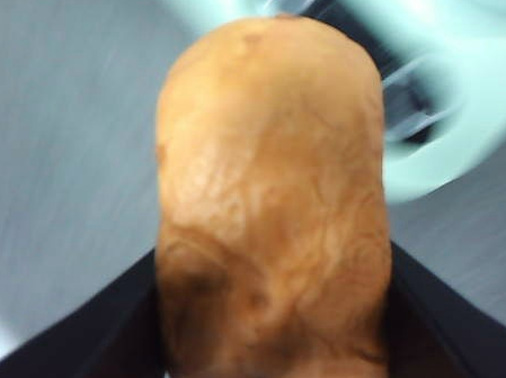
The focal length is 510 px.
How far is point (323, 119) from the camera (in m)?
0.086
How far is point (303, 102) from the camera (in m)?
0.085
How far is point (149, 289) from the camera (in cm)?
9.3
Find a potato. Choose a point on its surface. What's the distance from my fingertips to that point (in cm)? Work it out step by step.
Where the fingertips would meet: at (276, 250), depth ≈ 12.3 cm
Potato: at (275, 251), depth ≈ 8.1 cm
Ahead = object depth − fingertip depth = 8.1 − 12.3 = -4.2 cm
Right of the fingertips ≈ -0.1 cm
Down from the fingertips ≈ -1.0 cm
Total distance = √(ahead² + right² + down²) = √((-4.2)² + (-0.1)² + (-1.0)²) = 4.3 cm
